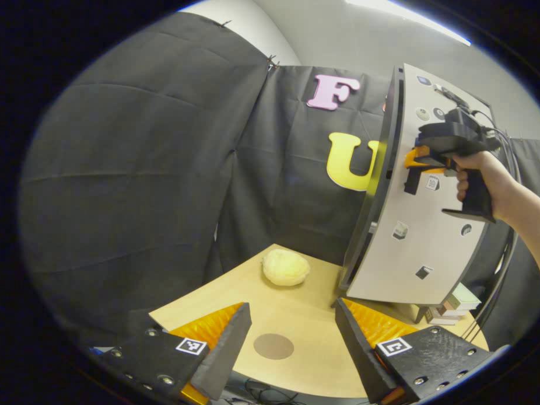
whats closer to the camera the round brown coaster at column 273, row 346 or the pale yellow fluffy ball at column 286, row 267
The round brown coaster.
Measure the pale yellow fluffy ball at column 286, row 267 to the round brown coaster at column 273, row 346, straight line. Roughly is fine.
34 cm.
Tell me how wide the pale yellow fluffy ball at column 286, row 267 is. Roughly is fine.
19 cm.
